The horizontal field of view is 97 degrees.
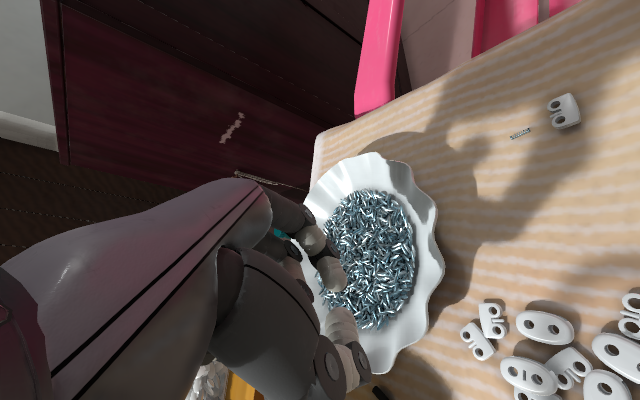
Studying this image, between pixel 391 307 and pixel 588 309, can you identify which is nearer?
pixel 588 309

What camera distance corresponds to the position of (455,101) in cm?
20.9

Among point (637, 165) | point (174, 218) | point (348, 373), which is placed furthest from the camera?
point (637, 165)

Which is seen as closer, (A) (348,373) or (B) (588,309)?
(A) (348,373)

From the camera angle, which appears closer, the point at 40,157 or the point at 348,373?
the point at 348,373

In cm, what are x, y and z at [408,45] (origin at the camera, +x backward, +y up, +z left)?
(-102.3, 55.9, -32.0)

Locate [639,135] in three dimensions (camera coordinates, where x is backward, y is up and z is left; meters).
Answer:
(-0.128, 0.029, -0.145)

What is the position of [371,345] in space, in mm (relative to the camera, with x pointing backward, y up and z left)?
(-197, -101, -36)

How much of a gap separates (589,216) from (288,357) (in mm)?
153

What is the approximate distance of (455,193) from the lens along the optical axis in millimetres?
192

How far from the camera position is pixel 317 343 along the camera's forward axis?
0.085m

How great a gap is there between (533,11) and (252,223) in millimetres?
558

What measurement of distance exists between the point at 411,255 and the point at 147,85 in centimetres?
51.7

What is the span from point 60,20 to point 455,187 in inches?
20.87

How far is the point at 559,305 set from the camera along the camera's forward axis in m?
0.137

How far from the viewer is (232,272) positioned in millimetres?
74

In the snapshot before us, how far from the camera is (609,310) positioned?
123 mm

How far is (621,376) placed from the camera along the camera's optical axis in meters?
0.116

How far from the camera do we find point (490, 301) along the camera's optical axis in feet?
0.527

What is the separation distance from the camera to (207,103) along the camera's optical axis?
526 mm

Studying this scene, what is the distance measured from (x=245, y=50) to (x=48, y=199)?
1316 millimetres

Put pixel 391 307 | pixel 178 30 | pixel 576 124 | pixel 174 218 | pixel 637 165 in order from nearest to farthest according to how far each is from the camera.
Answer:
pixel 174 218, pixel 637 165, pixel 576 124, pixel 391 307, pixel 178 30

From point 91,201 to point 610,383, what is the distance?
1.731 meters
